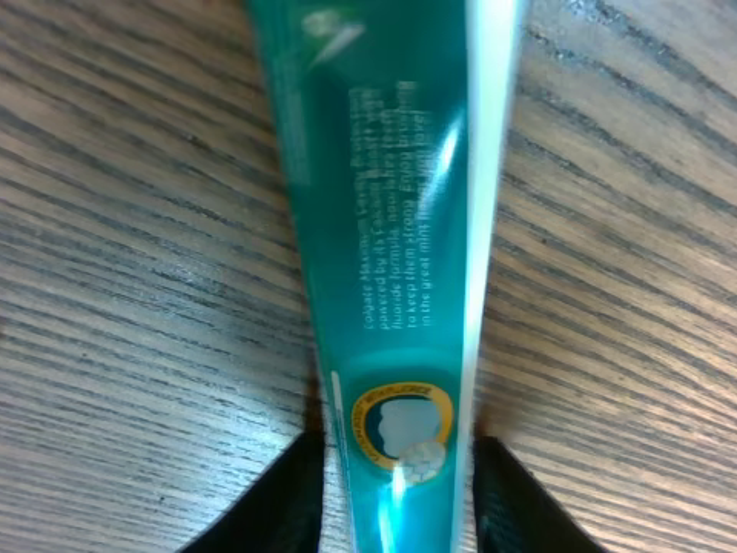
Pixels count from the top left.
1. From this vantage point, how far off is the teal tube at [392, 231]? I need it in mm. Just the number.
68
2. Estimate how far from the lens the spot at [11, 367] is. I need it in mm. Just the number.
88
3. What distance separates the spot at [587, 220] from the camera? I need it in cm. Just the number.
7.3
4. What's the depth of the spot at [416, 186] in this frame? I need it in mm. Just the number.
65
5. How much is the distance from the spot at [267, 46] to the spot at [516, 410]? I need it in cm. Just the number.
7.3
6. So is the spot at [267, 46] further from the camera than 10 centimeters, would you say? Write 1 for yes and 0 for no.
0
